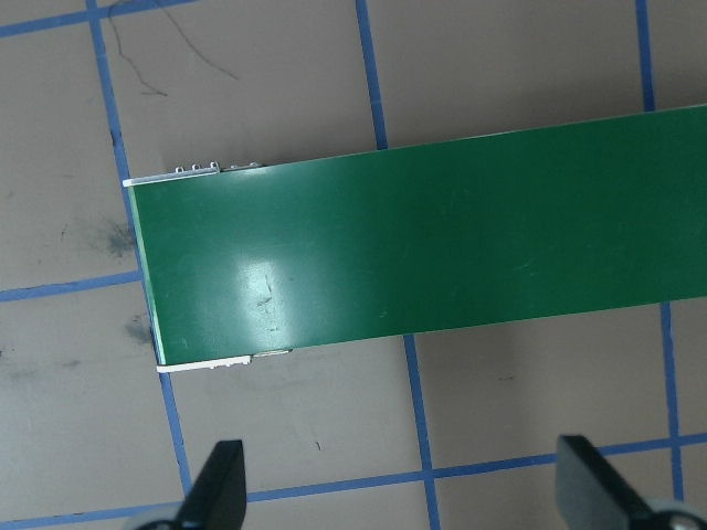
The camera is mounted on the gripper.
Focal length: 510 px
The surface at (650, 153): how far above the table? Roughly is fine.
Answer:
61mm
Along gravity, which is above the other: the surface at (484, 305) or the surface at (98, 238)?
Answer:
the surface at (484, 305)
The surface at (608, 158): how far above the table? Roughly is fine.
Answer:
63mm
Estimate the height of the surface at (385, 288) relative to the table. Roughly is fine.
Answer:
68mm
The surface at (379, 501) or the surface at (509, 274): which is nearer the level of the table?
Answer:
the surface at (379, 501)
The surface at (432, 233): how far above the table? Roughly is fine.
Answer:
66mm
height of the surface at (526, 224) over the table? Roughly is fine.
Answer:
65mm
